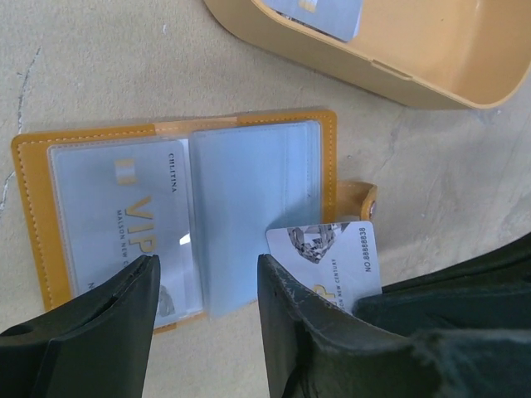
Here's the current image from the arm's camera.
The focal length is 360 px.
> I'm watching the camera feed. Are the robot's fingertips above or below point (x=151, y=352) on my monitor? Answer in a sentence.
The robot's fingertips appear above point (x=151, y=352) in the image.
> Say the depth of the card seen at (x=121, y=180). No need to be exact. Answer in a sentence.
The estimated depth of the card seen at (x=121, y=180) from the camera is 16 centimeters.
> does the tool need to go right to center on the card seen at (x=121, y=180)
no
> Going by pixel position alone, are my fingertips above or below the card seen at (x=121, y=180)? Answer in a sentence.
The fingertips appear below the card seen at (x=121, y=180) in the image.
